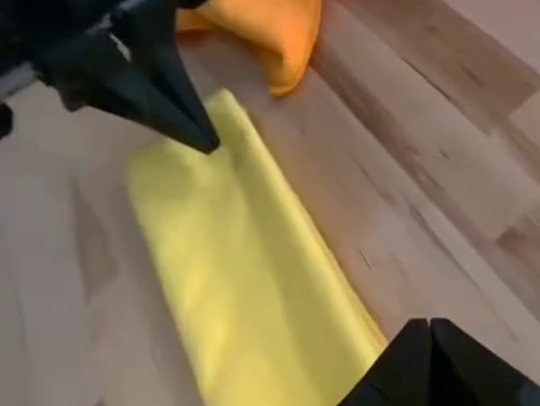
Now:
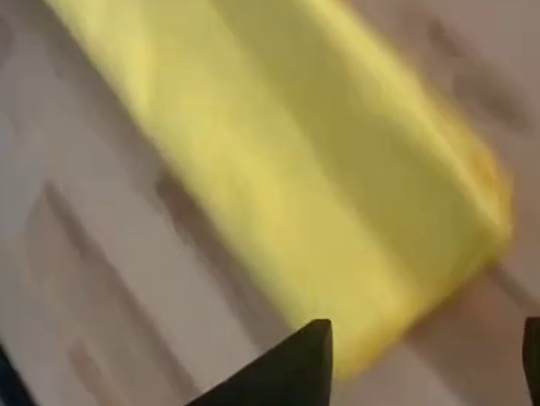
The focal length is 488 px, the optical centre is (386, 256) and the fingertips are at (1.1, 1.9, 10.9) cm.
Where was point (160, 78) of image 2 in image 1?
[227, 358]
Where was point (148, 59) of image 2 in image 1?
[223, 340]
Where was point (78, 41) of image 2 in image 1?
[169, 303]
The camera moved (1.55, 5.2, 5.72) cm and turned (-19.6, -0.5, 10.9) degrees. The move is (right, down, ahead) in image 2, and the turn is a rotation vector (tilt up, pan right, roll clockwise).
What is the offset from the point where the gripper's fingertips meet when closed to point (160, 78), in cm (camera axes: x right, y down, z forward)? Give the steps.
Same point in image 1: (227, 358)
Lens distortion: small
With the camera's turn undone = (227, 358) rotated by (19.6, 0.5, -10.9) degrees = (241, 217)
Disparity in y = 217 - 78 = 139 px
Pixels from centre = 217 - 256 = -39 px
Depth = (focal length · move down - pixels from centre · move ahead) / disparity = (488 · 5.2 - (-39) · 5.72) / 139 = (2537.6 - (-223.08)) / 139 = 2760.68 / 139 = 19.9 cm
Right of the camera = (x - centre x) · depth / focal length = (160 - 386) · 19.9 / 488 = -9.2 cm
Down from the camera = (y - centre y) · depth / focal length = (78 - 256) · 19.9 / 488 = -7.3 cm
Offset = (right, down, depth) - fingertips = (-9.2, -7.3, 19.9) - (1.1, 1.9, 10.9) = (-10.3, -9.2, 9.0) cm
Is that point where the fingertips would close? no
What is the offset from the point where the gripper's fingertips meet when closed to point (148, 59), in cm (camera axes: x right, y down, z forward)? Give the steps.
Same point in image 1: (223, 340)
Lens distortion: small
With the camera's turn undone = (223, 340) rotated by (19.6, 0.5, -10.9) degrees = (232, 201)
Disparity in y = 201 - 59 = 142 px
Pixels from centre = 201 - 256 = -55 px
Depth = (focal length · move down - pixels from centre · move ahead) / disparity = (488 · 5.2 - (-55) · 5.72) / 142 = (2537.6 - (-314.6)) / 142 = 2852.2 / 142 = 20.1 cm
Right of the camera = (x - centre x) · depth / focal length = (148 - 386) · 20.1 / 488 = -9.8 cm
Down from the camera = (y - centre y) · depth / focal length = (59 - 256) · 20.1 / 488 = -8.1 cm
Offset = (right, down, depth) - fingertips = (-9.8, -8.1, 20.1) - (1.1, 1.9, 10.9) = (-10.9, -10.0, 9.2) cm
Is that point where the fingertips would close? no
